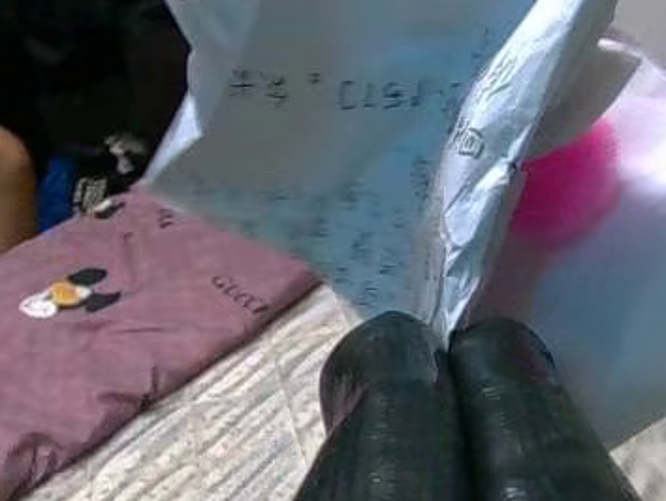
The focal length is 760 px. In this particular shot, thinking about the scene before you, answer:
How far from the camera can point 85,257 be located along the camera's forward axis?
42.45 inches

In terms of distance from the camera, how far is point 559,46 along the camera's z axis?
0.339ft

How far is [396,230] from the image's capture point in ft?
0.450

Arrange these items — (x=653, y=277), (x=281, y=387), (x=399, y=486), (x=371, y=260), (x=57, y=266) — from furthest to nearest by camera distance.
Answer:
(x=57, y=266) > (x=281, y=387) > (x=371, y=260) > (x=653, y=277) > (x=399, y=486)

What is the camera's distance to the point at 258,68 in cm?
12.6

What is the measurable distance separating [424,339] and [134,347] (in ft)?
2.579

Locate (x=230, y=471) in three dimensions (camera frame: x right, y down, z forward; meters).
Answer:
(-0.091, 0.197, 0.674)

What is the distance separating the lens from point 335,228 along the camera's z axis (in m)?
0.143

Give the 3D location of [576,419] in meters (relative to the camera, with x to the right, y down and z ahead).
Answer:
(0.024, 0.016, 0.072)

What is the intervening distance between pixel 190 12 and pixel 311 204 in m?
0.039

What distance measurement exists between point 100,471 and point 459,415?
2.254 ft

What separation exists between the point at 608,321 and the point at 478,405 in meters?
0.048

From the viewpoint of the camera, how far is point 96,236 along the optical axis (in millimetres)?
1143

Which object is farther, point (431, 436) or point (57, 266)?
point (57, 266)

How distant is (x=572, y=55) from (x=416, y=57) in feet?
0.092

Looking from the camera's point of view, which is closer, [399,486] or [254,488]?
[399,486]

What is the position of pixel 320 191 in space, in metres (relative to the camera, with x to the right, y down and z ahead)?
(-0.002, -0.010, 0.141)

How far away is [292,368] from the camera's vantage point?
2.661ft

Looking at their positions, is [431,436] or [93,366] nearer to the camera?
[431,436]

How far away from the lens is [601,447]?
0.069 m

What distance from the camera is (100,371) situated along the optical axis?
799mm

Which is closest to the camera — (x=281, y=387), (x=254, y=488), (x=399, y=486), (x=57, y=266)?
(x=399, y=486)
